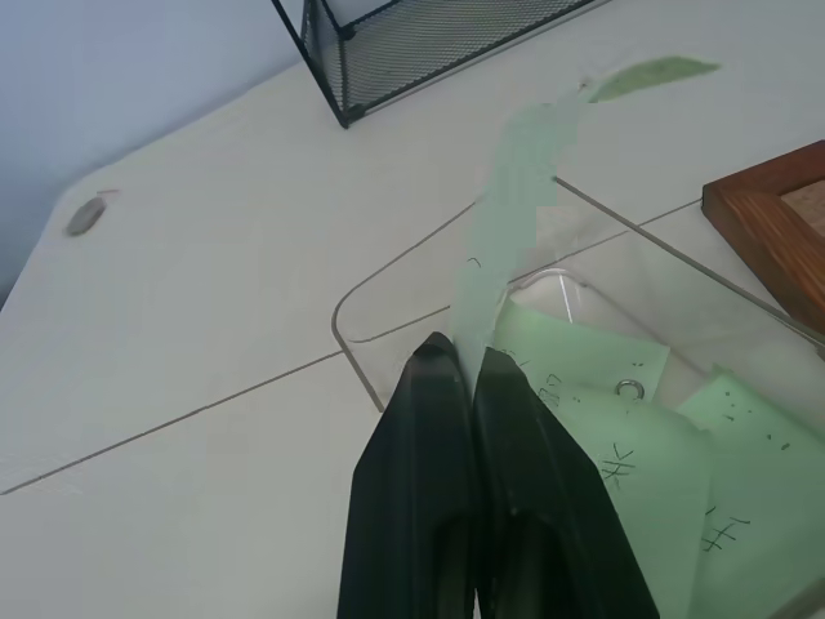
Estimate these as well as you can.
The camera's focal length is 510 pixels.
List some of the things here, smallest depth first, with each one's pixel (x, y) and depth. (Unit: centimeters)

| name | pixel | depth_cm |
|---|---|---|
| green sticky note | [762, 544] | 13.5 |
| green sticky note | [611, 338] | 19.2 |
| brown wooden frame | [747, 208] | 19.3 |

